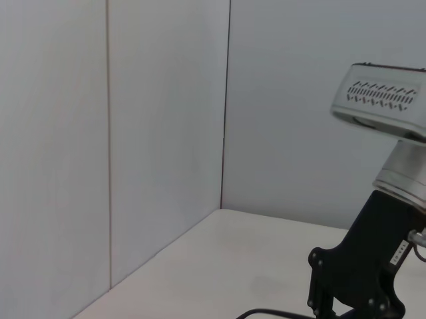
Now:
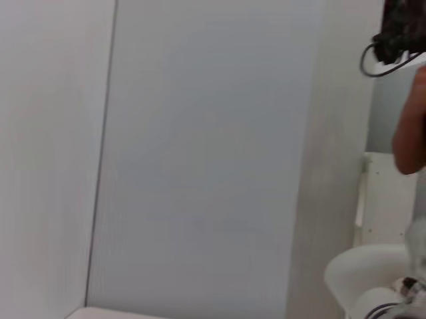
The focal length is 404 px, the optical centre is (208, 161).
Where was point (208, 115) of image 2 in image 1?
[335, 22]
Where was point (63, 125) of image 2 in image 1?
[196, 43]
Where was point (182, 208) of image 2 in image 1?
[307, 120]
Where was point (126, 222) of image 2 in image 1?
[253, 135]
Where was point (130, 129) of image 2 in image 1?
[254, 45]
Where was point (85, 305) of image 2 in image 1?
[220, 208]
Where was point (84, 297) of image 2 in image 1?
[219, 201]
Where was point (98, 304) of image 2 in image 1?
[231, 207]
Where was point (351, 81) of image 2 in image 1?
out of view
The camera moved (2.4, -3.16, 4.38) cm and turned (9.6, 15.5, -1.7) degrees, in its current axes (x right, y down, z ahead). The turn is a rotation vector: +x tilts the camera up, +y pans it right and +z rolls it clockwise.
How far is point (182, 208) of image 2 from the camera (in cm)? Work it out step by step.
Same point in image 1: (307, 120)
Lens distortion: small
Without the rotation = (307, 120) rotated by (-9.6, -15.5, 1.7) degrees = (196, 190)
Parallax in y = 190 − 208 = -18 px
Pixels from centre = 190 − 161 = 29 px
Depth = (focal length × move down − pixels from centre × move ahead) / parallax = (404 × (-3.16) − 29 × 4.38) / (-18) = (-1276.64 − 127.02) / (-18) = -1403.66 / (-18) = 78.0 cm
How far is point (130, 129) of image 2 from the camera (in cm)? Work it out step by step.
Same point in image 1: (254, 45)
Lens distortion: small
Without the rotation = (254, 45) rotated by (-9.6, -15.5, 1.7) degrees = (146, 115)
Parallax in x = 146 − 130 = 16 px
Pixels from centre = 146 − 208 = -62 px
Depth = (focal length × move right − pixels from centre × move ahead) / parallax = (404 × 2.4 − (-62) × 4.38) / 16 = (969.6 − (-271.56)) / 16 = 1241.16 / 16 = 77.6 cm
